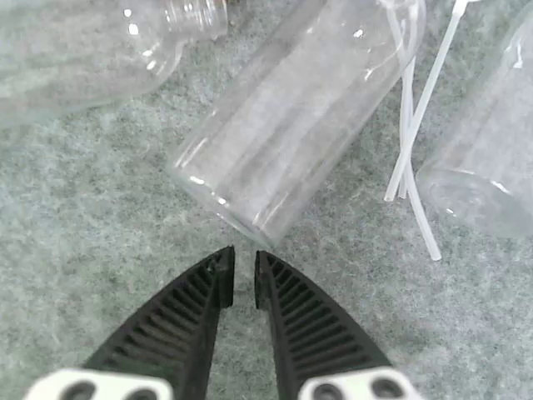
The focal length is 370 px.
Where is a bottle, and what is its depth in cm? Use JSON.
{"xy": [272, 137], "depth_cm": 13.9}
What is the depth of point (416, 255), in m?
0.146
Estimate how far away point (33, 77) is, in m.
0.127
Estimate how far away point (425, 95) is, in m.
0.150
